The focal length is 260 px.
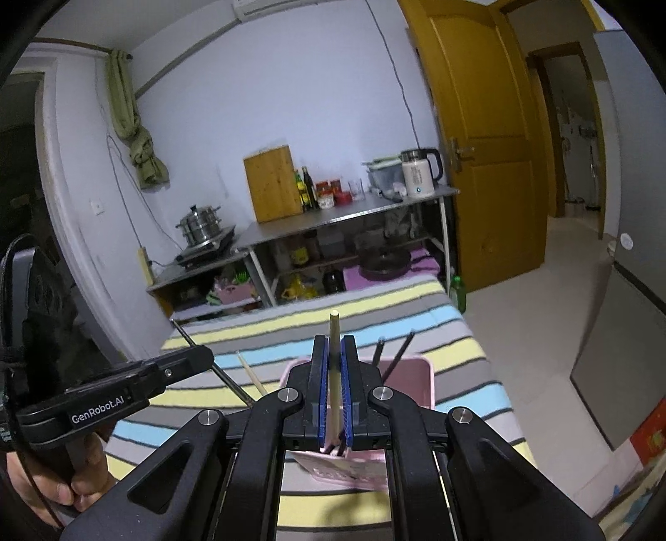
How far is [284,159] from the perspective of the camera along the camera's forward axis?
1.405m

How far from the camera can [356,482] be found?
0.225 meters

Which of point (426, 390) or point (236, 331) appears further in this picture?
point (236, 331)

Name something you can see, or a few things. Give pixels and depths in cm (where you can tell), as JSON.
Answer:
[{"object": "pink holder", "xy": [416, 383], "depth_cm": 23.1}, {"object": "light wooden chopstick", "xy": [334, 333]}]

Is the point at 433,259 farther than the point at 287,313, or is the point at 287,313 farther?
the point at 433,259

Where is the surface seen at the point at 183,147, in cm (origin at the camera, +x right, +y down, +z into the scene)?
(-99.8, -88.6, 135.1)

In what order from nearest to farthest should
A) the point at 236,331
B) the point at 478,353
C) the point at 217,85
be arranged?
the point at 478,353
the point at 236,331
the point at 217,85

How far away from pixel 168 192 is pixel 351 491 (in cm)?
192.3

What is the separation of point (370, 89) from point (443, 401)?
5.418ft

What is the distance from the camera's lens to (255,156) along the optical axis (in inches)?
55.66

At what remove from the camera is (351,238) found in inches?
62.80

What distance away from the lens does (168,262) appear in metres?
1.518

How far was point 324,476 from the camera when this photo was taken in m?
0.238

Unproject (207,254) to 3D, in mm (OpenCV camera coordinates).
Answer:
(-658, -127, 1248)

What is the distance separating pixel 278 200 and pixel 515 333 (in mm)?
1601

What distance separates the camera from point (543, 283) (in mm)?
1349

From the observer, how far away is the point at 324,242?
1560 millimetres

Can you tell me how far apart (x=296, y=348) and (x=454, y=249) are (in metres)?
1.297
